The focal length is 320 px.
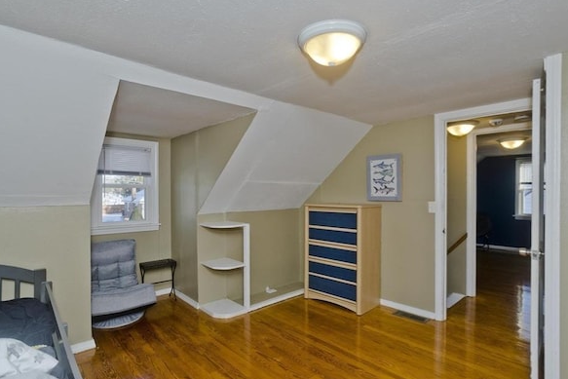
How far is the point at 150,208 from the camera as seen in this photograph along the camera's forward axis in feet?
13.0

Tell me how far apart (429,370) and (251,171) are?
2.37 metres

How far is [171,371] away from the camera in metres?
2.32

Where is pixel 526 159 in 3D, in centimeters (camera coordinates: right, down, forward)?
(503, -62, 671)

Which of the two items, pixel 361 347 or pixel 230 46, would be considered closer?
pixel 230 46

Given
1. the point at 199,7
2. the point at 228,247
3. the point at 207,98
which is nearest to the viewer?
the point at 199,7

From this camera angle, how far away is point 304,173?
3.98 meters

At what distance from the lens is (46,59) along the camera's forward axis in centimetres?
171

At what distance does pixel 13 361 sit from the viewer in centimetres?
122

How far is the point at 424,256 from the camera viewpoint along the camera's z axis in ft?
11.1

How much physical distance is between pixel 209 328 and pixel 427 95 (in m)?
2.89

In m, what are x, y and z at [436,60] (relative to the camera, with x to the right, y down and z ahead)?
(0.94, -0.79, 1.99)

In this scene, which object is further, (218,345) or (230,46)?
(218,345)

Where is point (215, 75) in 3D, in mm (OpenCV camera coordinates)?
(-472, -786, 2196)

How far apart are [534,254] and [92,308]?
3452 mm

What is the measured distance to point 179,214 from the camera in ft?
12.7

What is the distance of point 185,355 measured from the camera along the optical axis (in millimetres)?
2548

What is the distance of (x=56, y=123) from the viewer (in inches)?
79.1

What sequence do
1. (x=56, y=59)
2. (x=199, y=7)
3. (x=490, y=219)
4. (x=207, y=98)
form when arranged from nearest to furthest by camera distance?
(x=199, y=7) → (x=56, y=59) → (x=207, y=98) → (x=490, y=219)

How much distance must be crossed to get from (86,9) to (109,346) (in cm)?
257

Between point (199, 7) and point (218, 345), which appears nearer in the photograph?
point (199, 7)

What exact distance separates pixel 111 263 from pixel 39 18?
259 cm

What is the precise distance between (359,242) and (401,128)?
1.35 meters
